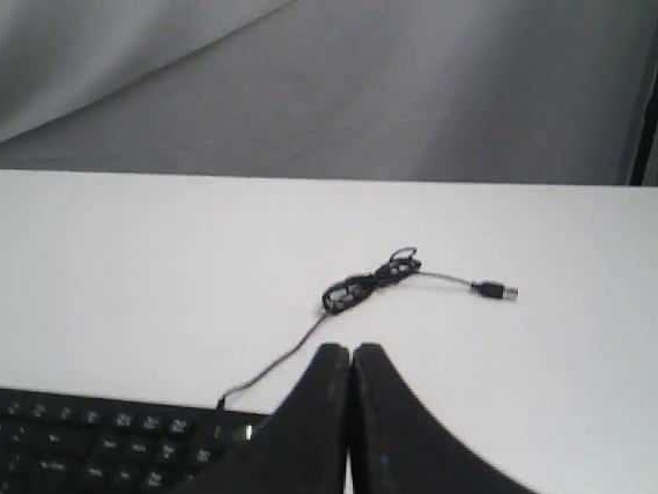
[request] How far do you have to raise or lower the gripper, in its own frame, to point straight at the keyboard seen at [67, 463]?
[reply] down by 17.5 centimetres
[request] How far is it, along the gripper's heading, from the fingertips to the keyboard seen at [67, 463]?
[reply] around 19.4 centimetres
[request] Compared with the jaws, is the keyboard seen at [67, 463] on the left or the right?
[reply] left
